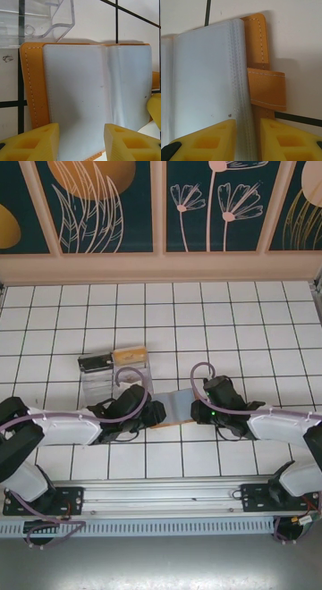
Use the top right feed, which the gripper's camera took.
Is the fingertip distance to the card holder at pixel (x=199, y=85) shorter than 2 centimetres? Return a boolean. false
